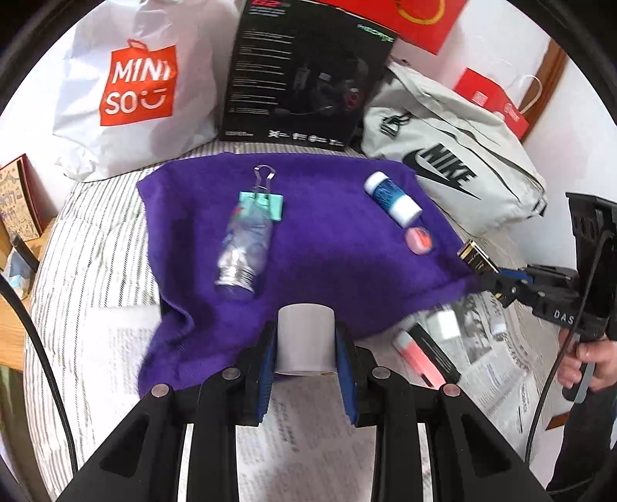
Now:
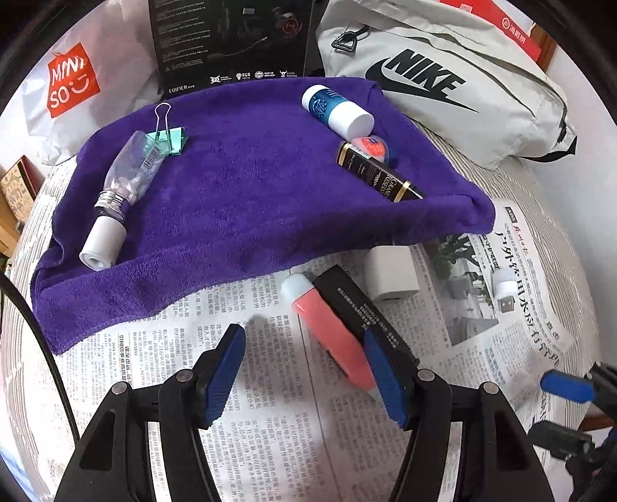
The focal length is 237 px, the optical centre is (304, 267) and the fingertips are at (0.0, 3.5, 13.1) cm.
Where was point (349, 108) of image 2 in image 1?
[409, 203]
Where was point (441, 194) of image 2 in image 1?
[464, 274]
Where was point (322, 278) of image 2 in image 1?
[413, 333]
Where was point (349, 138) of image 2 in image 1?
[405, 227]
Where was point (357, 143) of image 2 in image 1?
[412, 233]
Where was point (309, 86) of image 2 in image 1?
[372, 171]
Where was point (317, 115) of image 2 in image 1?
[379, 200]
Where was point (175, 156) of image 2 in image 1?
[276, 224]
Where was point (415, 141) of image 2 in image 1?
[444, 229]
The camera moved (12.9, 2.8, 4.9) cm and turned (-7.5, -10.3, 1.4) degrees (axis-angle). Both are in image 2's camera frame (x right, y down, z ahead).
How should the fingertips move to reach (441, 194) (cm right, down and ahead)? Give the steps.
Match in image 1: (464, 274)
Lens distortion: too large to triangulate
Depth by eye ~ 15.8 cm
Right of the camera ~ 10.8 cm
Down from the camera ~ -5.8 cm
Offset = (right, down, depth) - fingertips = (10.8, -5.8, 15.8) - (0.0, 3.5, 13.1) = (10.8, -9.3, 2.7) cm
Between the fingers? no
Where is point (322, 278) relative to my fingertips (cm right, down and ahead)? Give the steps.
Match in image 1: (413, 333)
Lens distortion: too large to triangulate
Depth by eye ~ 13.6 cm
Right of the camera = (x - centre x) * depth / focal length = (322 - 304) * 13.6 / 237 = 1.0 cm
Down from the camera = (y - centre y) * depth / focal length = (278 - 267) * 13.6 / 237 = 0.6 cm
Offset = (right, down, depth) - fingertips = (1.0, 0.6, 13.6) - (0.0, 3.5, 13.1) = (1.0, -2.9, 0.5) cm
Between the fingers? no
